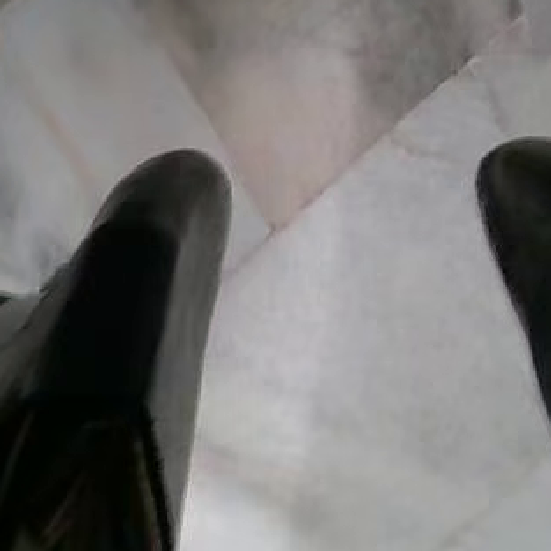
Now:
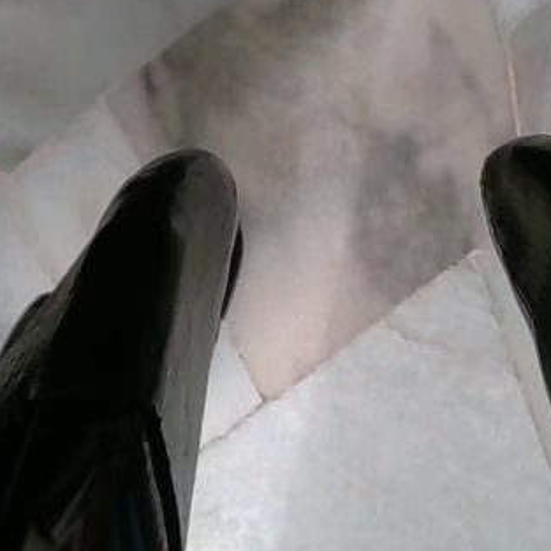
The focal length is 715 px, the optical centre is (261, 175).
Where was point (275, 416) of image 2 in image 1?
[286, 245]
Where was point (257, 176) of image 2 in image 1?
[248, 0]
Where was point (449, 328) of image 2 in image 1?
[455, 140]
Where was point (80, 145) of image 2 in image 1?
out of view
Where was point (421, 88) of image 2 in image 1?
out of view
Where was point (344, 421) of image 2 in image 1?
[356, 245]
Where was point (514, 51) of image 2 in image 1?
out of view
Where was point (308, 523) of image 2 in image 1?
[329, 356]
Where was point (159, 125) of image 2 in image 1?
out of view
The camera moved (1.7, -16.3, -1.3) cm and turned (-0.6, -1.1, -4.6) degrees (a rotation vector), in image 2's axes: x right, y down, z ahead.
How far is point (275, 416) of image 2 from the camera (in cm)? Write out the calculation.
Match in image 1: (286, 245)
Lens distortion: small
Corrected for the turn = (286, 245) rotated by (0.6, 1.1, 4.6) degrees = (294, 240)
Parallax in y = 240 - 416 = -176 px
Pixels from centre = 240 - 175 = 65 px
Depth = (focal length * move down - pixels from centre * move ahead) / parallax = (715 * (-16.3) - 65 * (-1.3)) / (-176) = (-11654.5 - (-84.5)) / (-176) = -11570 / (-176) = 65.7 cm
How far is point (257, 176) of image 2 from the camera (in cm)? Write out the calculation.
Match in image 1: (248, 0)
Lens distortion: small
Corrected for the turn = (248, 0) rotated by (0.6, 1.1, 4.6) degrees = (276, -8)
Parallax in y = -8 - 176 = -184 px
Pixels from centre = -8 - 175 = -183 px
Depth = (focal length * move down - pixels from centre * move ahead) / parallax = (715 * (-16.3) - (-183) * (-1.3)) / (-184) = (-11654.5 - 237.9) / (-184) = -11892.4 / (-184) = 64.6 cm
